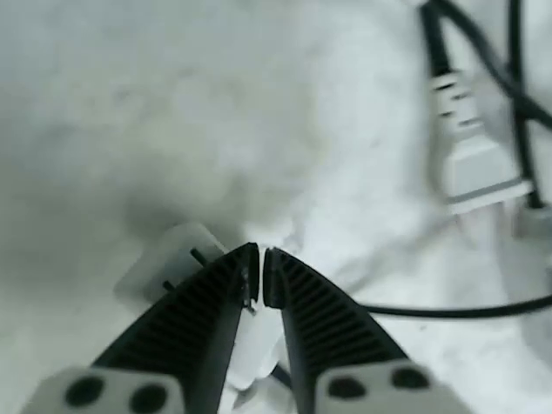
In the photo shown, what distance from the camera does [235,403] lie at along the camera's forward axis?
0.551 ft

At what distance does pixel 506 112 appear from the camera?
0.121m

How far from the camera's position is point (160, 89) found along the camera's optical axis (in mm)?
121

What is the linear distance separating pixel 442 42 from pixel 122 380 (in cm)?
11.7

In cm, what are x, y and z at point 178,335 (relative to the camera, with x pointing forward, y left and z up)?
(9.1, 2.2, -2.9)

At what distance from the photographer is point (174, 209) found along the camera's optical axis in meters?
0.135

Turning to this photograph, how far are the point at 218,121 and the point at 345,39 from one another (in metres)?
0.045

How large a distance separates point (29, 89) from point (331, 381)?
0.120 metres

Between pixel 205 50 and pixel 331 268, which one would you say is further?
pixel 331 268

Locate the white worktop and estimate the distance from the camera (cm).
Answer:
(129, 103), 12.3 cm

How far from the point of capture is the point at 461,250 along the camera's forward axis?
0.140 meters

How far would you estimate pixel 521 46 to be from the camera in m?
0.114

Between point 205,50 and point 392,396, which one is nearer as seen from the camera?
point 392,396

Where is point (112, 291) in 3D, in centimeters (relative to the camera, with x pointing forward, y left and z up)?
(14.8, 6.1, -3.2)

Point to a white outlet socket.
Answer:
(164, 263)

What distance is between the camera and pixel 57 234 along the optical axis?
0.139 meters

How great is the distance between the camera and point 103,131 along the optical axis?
12.6cm

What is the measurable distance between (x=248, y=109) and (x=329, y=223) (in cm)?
4.7

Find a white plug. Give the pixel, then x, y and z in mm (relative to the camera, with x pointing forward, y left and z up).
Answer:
(472, 158), at (121, -59, 15)

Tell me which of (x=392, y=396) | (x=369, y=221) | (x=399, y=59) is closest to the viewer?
(x=392, y=396)
